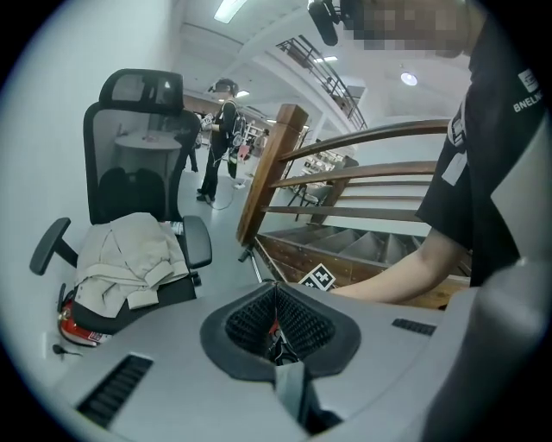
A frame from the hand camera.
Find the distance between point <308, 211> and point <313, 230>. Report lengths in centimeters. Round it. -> My estimate is 98 cm.
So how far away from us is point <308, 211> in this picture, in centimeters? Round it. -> It's 77 cm away.
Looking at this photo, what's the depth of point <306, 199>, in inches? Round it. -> Around 87 in.
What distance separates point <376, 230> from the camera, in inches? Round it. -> It's about 61 in away.
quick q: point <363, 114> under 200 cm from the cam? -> No.
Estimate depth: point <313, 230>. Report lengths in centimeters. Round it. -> Depth: 169 cm.
